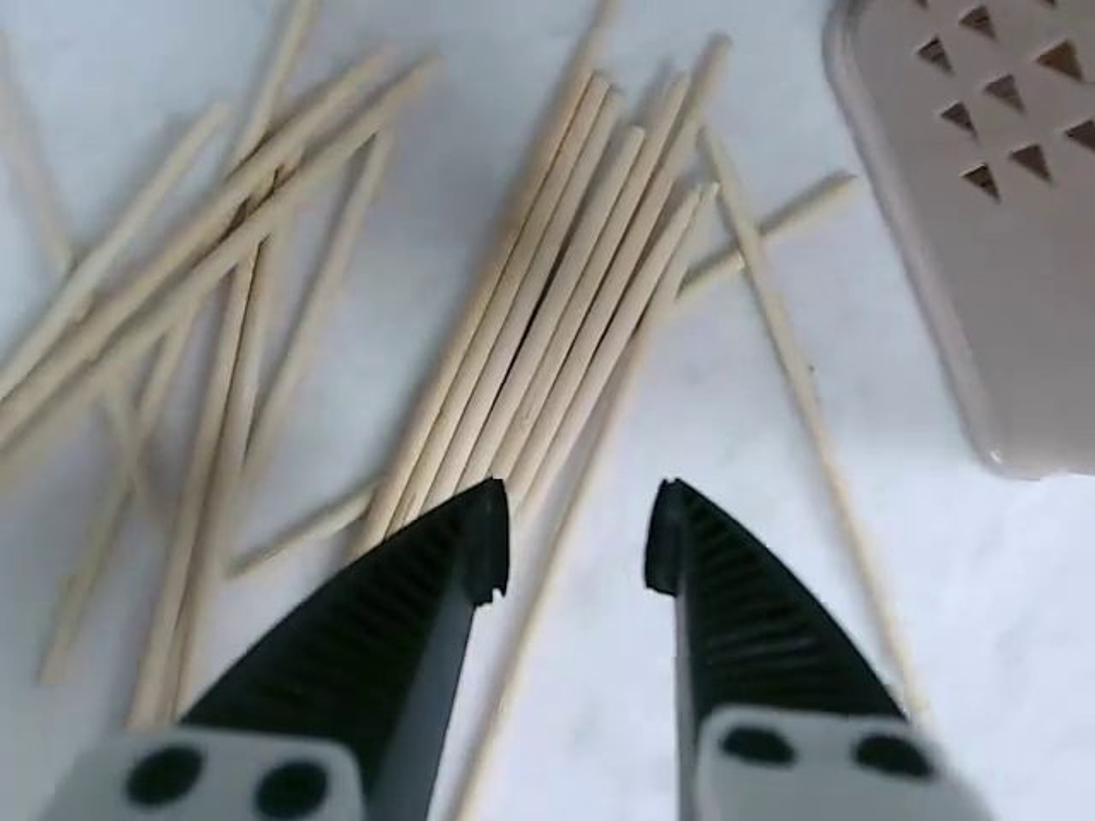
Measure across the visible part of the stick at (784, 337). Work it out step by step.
Physical size ≈ 17.2 cm
Opposite edges: (706, 128), (924, 713)
Apparent size = sqrt((924 - 706)^2 + (713 - 128)^2) = 624 px
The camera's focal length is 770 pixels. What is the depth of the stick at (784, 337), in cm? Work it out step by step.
Depth = focal length * physical size / apparent size = 770 * 17.2 / 624 = 21.2 cm
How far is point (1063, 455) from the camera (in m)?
0.194
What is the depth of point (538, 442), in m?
0.202
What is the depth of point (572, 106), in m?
0.201
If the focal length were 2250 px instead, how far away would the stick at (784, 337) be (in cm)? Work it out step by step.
Depth = focal length * physical size / apparent size = 2250 * 17.2 / 624 = 62.0 cm
